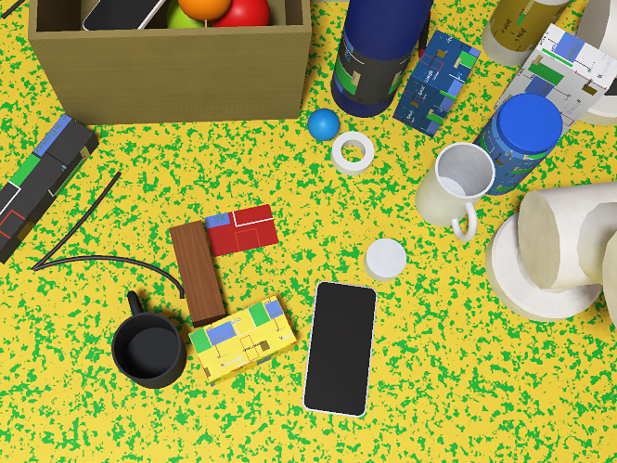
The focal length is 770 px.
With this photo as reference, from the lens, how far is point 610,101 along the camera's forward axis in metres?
1.041

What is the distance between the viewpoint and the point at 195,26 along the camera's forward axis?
98.3 cm

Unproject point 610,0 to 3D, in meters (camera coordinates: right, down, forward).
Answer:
(0.354, -0.271, 0.930)

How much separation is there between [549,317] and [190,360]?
0.438m

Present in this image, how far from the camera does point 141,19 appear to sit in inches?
35.16

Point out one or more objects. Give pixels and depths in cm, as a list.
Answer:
- mug [461,178]: 100.7 cm
- ball [323,124]: 99.3 cm

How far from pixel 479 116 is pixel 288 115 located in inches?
10.21

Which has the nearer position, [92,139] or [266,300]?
[266,300]

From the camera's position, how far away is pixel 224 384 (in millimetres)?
931

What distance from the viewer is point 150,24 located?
3.467ft

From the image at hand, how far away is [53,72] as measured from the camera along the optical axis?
2.854ft

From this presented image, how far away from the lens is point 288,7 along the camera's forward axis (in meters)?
1.025

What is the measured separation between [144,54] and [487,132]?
40.8 centimetres

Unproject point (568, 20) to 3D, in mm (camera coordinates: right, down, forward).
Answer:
(365, -297, 1112)

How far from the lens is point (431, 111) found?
0.984 meters

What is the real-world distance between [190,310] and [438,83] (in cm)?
39.9

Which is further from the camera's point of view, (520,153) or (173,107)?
(173,107)
